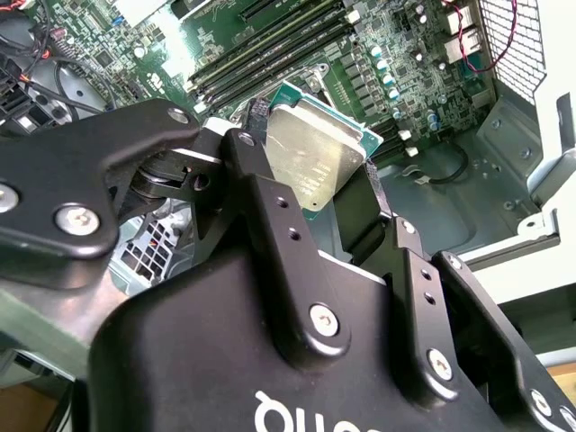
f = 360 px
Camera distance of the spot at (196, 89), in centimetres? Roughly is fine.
31
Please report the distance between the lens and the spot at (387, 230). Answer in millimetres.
130
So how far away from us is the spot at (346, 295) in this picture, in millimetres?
88
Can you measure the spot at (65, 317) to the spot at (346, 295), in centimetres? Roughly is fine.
6
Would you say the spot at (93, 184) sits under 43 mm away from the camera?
Nope
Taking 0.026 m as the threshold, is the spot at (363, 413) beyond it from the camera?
Yep
